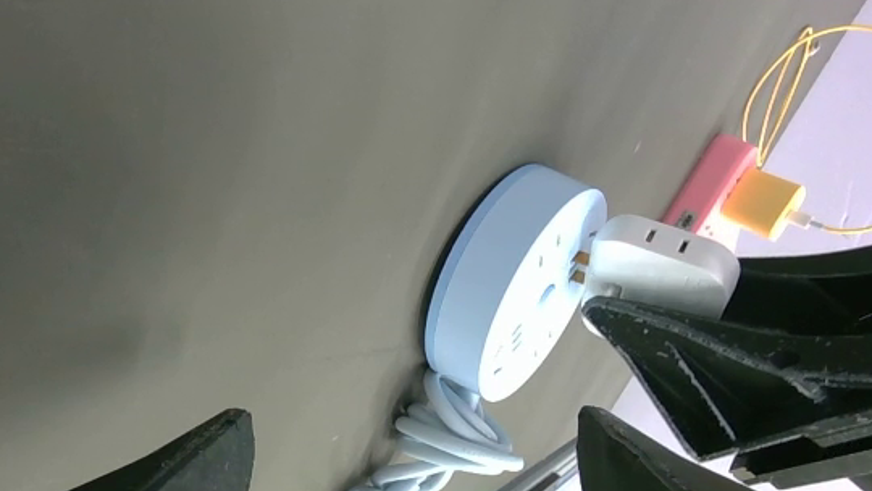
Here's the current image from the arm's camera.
Flicking between left and right images of a stereo camera here, which would appear to jump more: the white plug block @ <646, 260> or the pink socket block @ <729, 155>?
The white plug block
After exchanging the positions of the pink socket block @ <729, 155> and the white plug block @ <646, 260>, would the camera see the white plug block @ <646, 260> as the nearer of the two?
No
Taking image rows numbered from the top, is the row of the white plug block @ <646, 260> minus the row of the pink socket block @ <729, 155> negative or positive?
Positive
Scanning the photo bottom row first and moving up, which gets encountered later, the pink socket block @ <729, 155> or the white plug block @ <646, 260>?
The pink socket block
